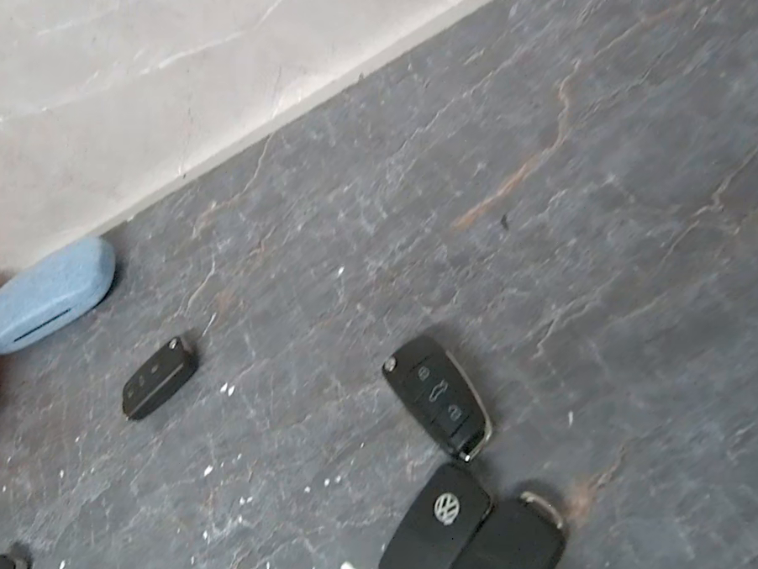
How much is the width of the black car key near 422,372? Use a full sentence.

The black car key near 422,372 is roughly 3.3 centimeters across.

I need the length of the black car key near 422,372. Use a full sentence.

The maximum extent of the black car key near 422,372 is roughly 6.8 centimeters.

